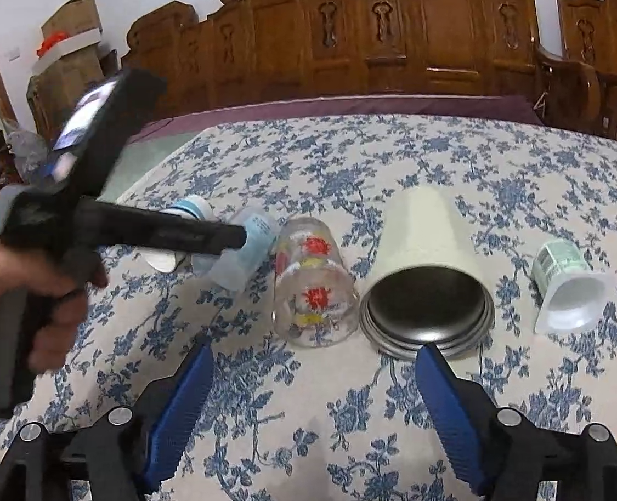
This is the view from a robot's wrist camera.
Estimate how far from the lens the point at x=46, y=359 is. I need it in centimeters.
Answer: The camera is 14.9cm from the point at x=46, y=359.
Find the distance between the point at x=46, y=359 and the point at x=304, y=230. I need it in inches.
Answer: Around 8.7in.
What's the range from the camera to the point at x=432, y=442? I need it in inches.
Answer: Close to 7.1in.
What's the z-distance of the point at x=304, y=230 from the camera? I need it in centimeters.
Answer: About 28.6cm from the camera.
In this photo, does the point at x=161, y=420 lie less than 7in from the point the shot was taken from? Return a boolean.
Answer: True
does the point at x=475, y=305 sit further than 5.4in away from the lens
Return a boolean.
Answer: True
